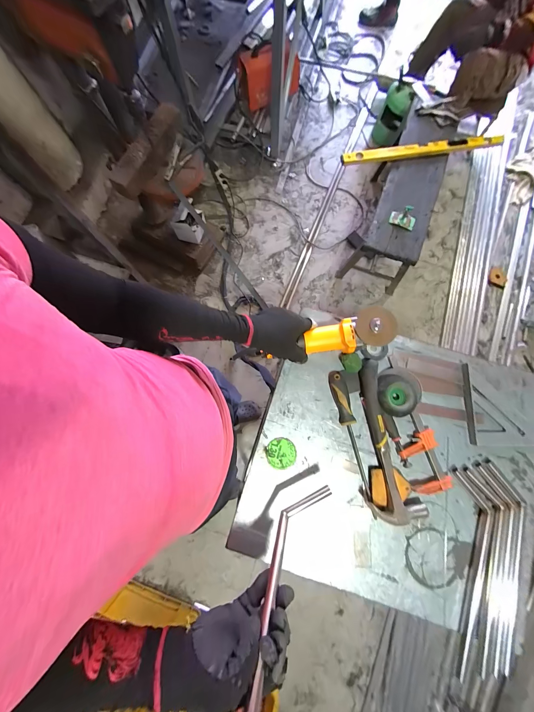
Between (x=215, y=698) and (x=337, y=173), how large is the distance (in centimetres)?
229.8

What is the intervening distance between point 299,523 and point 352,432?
8.75 inches

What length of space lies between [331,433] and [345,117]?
7.740ft

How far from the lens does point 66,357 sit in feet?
0.655

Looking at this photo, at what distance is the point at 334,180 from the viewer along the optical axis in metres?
1.772

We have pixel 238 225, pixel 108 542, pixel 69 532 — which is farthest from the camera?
pixel 238 225

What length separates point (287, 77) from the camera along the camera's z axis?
1538 mm

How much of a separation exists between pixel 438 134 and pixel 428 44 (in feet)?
2.765

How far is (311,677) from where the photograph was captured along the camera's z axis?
1.204 metres

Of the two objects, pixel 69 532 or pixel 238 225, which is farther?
pixel 238 225

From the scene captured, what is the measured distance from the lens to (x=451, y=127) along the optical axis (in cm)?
135.9

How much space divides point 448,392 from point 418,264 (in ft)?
4.421

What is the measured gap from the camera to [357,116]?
74.98 inches

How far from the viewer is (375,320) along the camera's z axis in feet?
1.697

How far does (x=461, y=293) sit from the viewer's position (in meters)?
1.616

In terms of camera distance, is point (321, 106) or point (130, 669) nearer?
point (130, 669)

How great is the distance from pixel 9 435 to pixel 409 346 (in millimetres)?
676

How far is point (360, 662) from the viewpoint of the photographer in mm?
1230

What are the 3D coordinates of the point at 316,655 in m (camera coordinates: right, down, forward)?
(0.238, 1.445, 1.230)

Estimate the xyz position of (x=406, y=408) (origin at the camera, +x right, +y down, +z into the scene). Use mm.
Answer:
(296, 111, 542)

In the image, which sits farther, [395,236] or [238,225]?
[238,225]

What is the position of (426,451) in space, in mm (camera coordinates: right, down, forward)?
(353, 212, 564)

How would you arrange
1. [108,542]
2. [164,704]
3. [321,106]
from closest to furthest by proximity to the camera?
1. [108,542]
2. [164,704]
3. [321,106]
